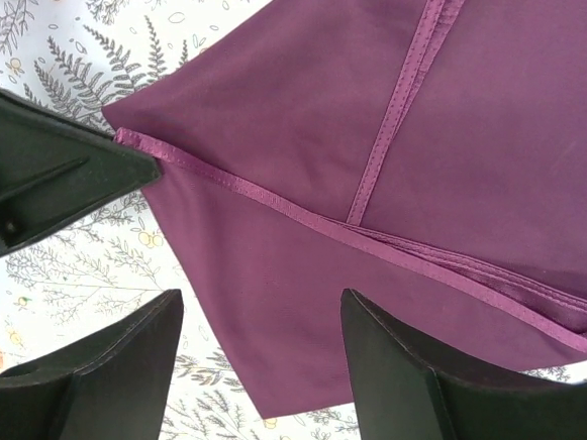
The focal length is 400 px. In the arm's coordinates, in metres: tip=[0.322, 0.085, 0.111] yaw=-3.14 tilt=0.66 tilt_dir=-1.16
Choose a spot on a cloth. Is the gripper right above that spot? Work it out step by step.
Cloth: at (386, 148)
Going straight down, the gripper lands at: (308, 238)
Error right in the picture: about 0.039 m
Error up in the picture: about 0.051 m
Picture right, in the arm's axes = (cos(yaw), sin(yaw)) = (cos(-3.14), sin(-3.14)) = (-1.000, -0.002)
Picture up, in the arm's axes = (-sin(yaw), cos(yaw)) = (0.002, -1.000)
Move = error right * picture right + error up * picture up = 0.039 * (-1.000, -0.002) + 0.051 * (0.002, -1.000) = (-0.039, -0.051) m
Target = tip + move = (0.322, 0.085) + (-0.039, -0.051) = (0.283, 0.034) m
Distance to move = sqrt((-0.039)^2 + (-0.051)^2) = 0.064 m
Lined up (within 0.02 m)? 0.064 >= 0.02, so no
